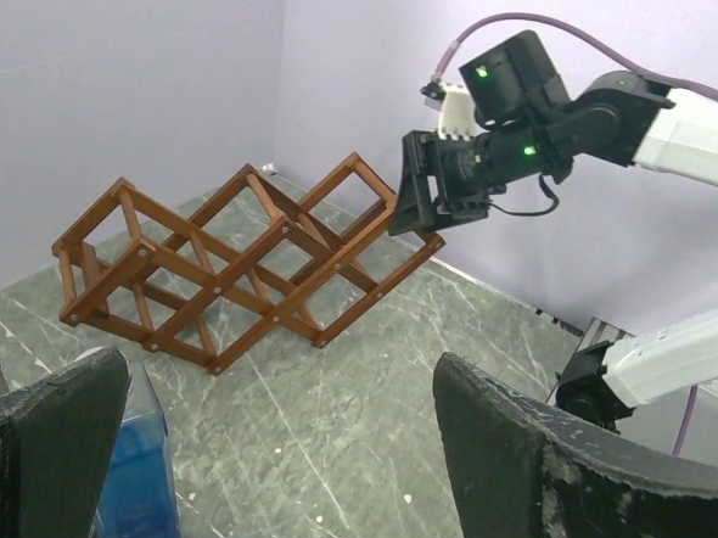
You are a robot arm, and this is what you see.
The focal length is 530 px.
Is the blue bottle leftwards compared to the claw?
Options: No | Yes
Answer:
Yes
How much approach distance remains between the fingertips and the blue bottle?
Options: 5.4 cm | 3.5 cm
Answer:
3.5 cm
